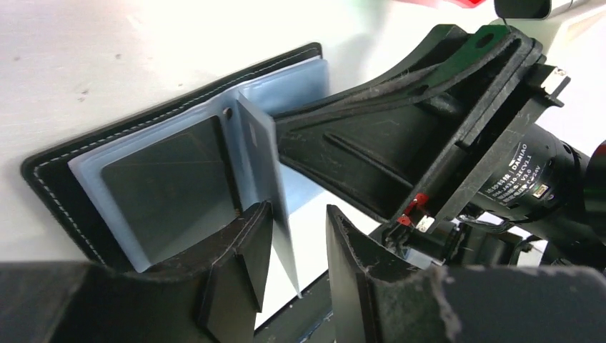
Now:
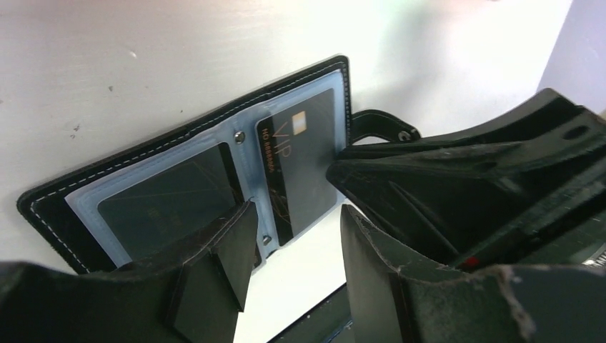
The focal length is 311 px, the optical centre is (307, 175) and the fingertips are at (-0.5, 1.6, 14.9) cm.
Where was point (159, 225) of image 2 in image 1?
[156, 195]
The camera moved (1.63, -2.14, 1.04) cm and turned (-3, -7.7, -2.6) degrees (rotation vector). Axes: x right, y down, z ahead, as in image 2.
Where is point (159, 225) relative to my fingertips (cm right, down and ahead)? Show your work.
In image 1: (156, 195)
Lens distortion: small
Without the rotation = (156, 195) rotated by (3, 7.7, 2.6) degrees = (205, 172)
Parallax in y = 172 - 225 = -53 px
Pixels from centre = 172 - 175 = -3 px
Depth = (focal length * move down - pixels from centre * move ahead) / parallax = (311 * (-2.14) - (-3) * 1.04) / (-53) = (-665.54 - (-3.12)) / (-53) = -662.42 / (-53) = 12.5 cm
Right of the camera = (x - centre x) * depth / focal length = (159 - 307) * 12.5 / 311 = -5.9 cm
Down from the camera = (y - centre y) * depth / focal length = (225 - 175) * 12.5 / 311 = 2.0 cm
From the fingertips = (right, down, depth) - fingertips = (-5.9, 2.0, 12.5) - (-0.5, 1.6, 14.9) = (-5.4, 0.4, -2.4) cm
Between the fingers? no
